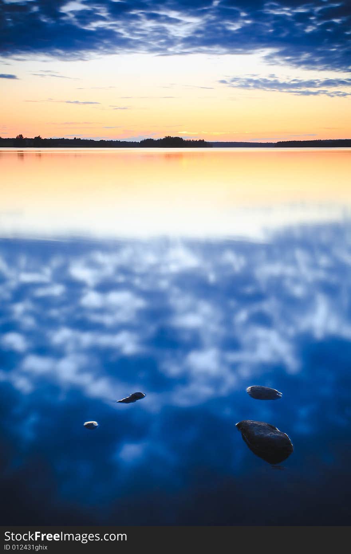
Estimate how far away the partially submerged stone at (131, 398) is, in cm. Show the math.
Edges: (118, 403), (143, 393)
True size ≈ 31.4 cm
Apparent size = √((143 − 118)² + (403 − 393)²) = 27 px
Focal length ≈ 420 px
Depth = focal length × true size ÷ apparent size = 420 × 31.4 ÷ 27 = 488.4 cm
